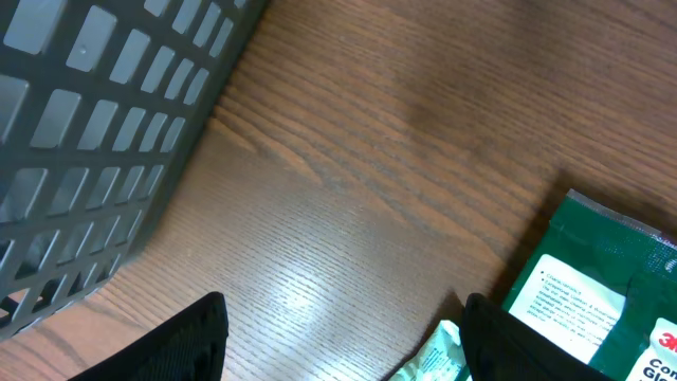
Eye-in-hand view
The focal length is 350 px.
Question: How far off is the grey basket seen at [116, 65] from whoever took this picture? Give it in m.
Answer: Approximately 0.155m.

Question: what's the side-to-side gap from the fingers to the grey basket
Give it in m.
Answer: 0.102m to the left.

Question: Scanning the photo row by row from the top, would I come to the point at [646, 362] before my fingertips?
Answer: No.

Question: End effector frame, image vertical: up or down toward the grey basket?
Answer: Up.

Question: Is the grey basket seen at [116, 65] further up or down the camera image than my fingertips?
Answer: Up.

